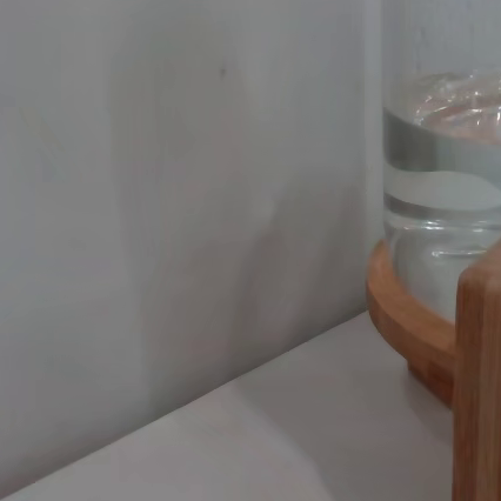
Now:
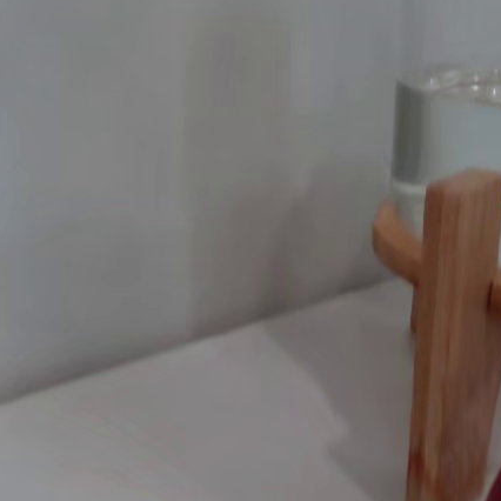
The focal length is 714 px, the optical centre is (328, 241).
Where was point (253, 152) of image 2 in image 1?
[204, 185]
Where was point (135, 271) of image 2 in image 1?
[72, 349]
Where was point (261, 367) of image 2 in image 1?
[239, 448]
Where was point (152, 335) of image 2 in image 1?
[102, 419]
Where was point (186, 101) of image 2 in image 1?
[114, 137]
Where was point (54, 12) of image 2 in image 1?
out of view
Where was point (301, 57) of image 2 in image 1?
[251, 65]
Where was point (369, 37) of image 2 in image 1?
[330, 31]
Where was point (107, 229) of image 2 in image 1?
[30, 307]
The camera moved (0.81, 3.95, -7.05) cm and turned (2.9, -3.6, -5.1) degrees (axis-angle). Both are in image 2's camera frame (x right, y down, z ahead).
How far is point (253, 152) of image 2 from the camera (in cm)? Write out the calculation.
In image 1: (204, 185)
Lens distortion: small
Corrected for the turn = (204, 185) rotated by (-2.9, 3.6, 5.1) degrees = (254, 213)
Parallax in y = 213 - 152 = 61 px
Pixels from centre = 213 - 241 = -28 px
Depth = (focal length × move down - pixels from centre × move ahead) / parallax = (714 × 3.95 - (-28) × (-7.05)) / 61 = (2820.3 - 197.4) / 61 = 2622.9 / 61 = 43.0 cm
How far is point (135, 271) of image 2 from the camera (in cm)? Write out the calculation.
In image 1: (72, 349)
Lens distortion: small
Corrected for the turn = (72, 349) rotated by (-2.9, 3.6, 5.1) degrees = (110, 363)
Parallax in y = 363 - 271 = 92 px
Pixels from centre = 363 - 241 = 122 px
Depth = (focal length × move down - pixels from centre × move ahead) / parallax = (714 × 3.95 - 122 × (-7.05)) / 92 = (2820.3 - (-860.1)) / 92 = 3680.4 / 92 = 40.0 cm
